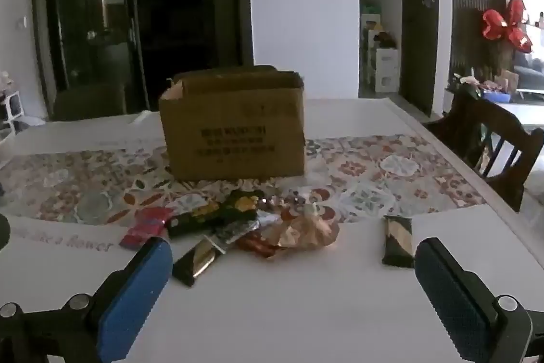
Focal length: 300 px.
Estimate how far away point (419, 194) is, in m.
0.437
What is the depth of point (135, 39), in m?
1.564
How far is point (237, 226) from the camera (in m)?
0.352
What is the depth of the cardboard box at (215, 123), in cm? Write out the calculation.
True size ≈ 22.8 cm
Edges: (162, 125), (304, 121)
Size in the image = √((304 − 162)² + (125 − 121)²) = 142 px
Depth = focal length × true size / size in the image = 300 × 22.8 / 142 = 48.2 cm
